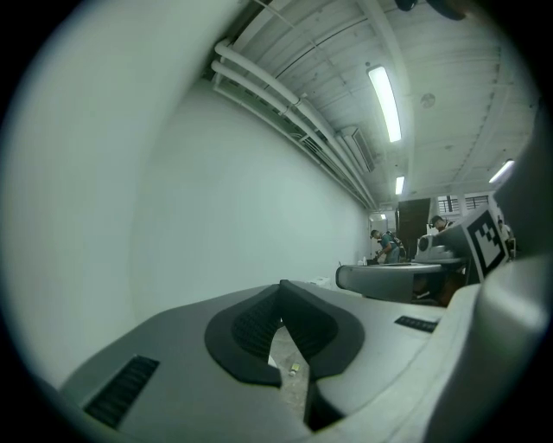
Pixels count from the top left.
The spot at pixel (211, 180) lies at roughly 38.7 inches from the camera.
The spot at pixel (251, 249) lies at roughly 46.1 inches from the camera.
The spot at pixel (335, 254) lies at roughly 88.5 inches from the camera.
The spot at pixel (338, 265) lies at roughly 90.1 inches from the camera.
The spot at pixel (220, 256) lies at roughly 38.5 inches from the camera.
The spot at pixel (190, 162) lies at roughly 34.5 inches from the camera.
